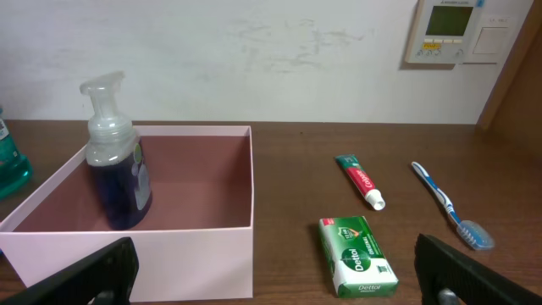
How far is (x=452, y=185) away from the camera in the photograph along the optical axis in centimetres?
43.5

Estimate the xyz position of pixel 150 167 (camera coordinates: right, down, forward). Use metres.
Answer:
(-0.172, 0.023, 0.398)

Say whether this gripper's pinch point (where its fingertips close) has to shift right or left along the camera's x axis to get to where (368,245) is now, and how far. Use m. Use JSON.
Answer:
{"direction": "right", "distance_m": 0.104}

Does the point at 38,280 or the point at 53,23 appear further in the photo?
the point at 53,23

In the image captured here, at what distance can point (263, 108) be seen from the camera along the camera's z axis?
2.029 feet

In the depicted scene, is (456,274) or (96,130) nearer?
(456,274)

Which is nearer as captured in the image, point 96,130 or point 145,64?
point 96,130

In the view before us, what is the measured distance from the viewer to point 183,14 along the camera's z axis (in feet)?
1.688

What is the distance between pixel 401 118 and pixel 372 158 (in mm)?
223

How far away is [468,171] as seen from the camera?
1.557ft

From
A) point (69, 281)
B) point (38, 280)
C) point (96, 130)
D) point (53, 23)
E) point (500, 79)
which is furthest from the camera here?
point (500, 79)

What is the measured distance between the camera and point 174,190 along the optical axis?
1.302ft

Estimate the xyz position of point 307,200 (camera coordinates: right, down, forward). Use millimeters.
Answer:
(56, 69, 389)

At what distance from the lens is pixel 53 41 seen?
52.3cm

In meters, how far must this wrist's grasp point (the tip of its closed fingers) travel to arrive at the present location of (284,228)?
0.252

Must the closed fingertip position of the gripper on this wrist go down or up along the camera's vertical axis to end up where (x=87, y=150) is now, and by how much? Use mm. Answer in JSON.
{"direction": "up", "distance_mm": 36}

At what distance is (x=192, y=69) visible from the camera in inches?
22.30

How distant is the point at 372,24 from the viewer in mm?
547

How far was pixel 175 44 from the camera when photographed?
1.771 feet

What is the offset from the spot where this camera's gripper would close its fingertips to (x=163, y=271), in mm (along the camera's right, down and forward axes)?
(-88, 66, 134)

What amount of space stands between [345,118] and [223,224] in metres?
0.419

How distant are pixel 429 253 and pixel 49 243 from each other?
0.246 meters

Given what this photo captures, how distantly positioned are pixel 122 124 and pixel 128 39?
331 millimetres

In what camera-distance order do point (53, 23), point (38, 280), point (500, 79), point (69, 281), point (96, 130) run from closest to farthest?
point (69, 281) → point (38, 280) → point (96, 130) → point (53, 23) → point (500, 79)

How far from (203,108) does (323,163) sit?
297 mm

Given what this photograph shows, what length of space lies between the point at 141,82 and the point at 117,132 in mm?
336

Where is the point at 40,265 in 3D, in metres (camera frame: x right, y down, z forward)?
(-0.178, 0.089, 0.212)
